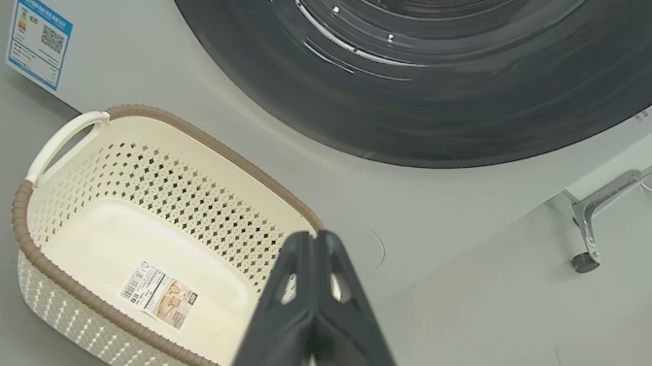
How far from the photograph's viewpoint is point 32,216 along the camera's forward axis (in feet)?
1.33

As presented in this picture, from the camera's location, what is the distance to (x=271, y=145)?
54.7 centimetres

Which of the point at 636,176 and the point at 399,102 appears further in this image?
the point at 636,176

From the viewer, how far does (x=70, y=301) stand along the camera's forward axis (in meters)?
0.38

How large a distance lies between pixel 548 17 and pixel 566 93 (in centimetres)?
6.8

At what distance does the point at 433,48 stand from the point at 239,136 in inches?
9.36

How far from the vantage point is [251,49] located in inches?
17.13

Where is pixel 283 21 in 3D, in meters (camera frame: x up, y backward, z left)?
(0.146, -0.428, 0.039)

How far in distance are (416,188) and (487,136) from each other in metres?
0.12

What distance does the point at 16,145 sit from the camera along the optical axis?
1.788 ft

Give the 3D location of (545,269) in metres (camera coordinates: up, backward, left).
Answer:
(-0.203, -1.123, -0.512)

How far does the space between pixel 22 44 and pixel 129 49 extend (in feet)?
0.49

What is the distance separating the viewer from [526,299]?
0.99 m

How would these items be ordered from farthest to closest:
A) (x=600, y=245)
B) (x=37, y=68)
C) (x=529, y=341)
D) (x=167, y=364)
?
(x=600, y=245) → (x=529, y=341) → (x=37, y=68) → (x=167, y=364)

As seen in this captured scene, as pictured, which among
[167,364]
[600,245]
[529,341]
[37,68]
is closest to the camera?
[167,364]

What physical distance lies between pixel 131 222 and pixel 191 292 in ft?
0.37

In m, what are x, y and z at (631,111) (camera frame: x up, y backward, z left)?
(0.059, -0.391, -0.250)

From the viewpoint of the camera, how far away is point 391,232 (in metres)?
0.59

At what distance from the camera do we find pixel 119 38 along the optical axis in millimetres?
502

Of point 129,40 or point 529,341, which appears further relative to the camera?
point 529,341

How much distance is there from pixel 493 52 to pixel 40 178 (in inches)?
16.34

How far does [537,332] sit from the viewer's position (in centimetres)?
95.1

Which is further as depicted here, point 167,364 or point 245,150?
point 245,150
